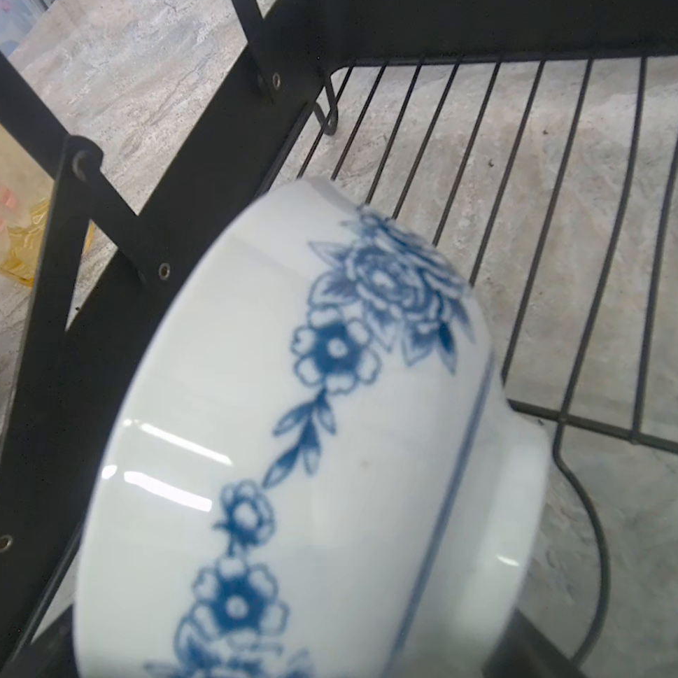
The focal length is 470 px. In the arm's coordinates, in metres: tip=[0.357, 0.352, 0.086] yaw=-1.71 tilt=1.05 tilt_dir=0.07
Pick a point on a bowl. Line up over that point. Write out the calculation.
Bowl: at (315, 509)
Where the gripper would land: (285, 628)
Error right in the image ≈ 0.019 m
Error up in the image ≈ 0.011 m
Image right, in the arm's axes = (cos(yaw), sin(yaw)) = (cos(-1.71), sin(-1.71)) = (-0.139, -0.990)
Image up, in the arm's axes = (-sin(yaw), cos(yaw)) = (0.990, -0.139)
Move = error right × image right + error up × image up = 0.019 × (-0.139, -0.990) + 0.011 × (0.990, -0.139) = (0.008, -0.020) m
Target = tip + move = (0.357, 0.352) + (0.008, -0.020) = (0.365, 0.332) m
Length of the move = √(0.008² + (-0.020)²) = 0.022 m
Already lined up (within 0.02 m)? 0.022 ≥ 0.02, so no
